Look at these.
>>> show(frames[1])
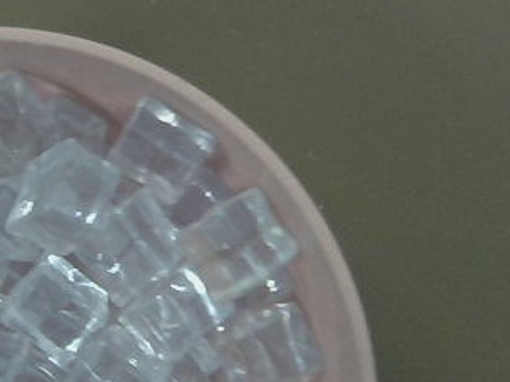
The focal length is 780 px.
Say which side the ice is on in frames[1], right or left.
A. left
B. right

A. left

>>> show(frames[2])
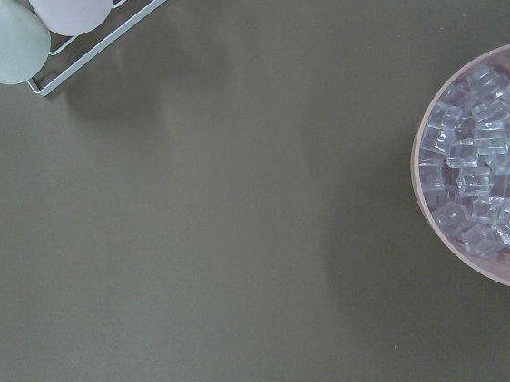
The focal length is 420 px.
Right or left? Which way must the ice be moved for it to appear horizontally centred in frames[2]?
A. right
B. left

B. left

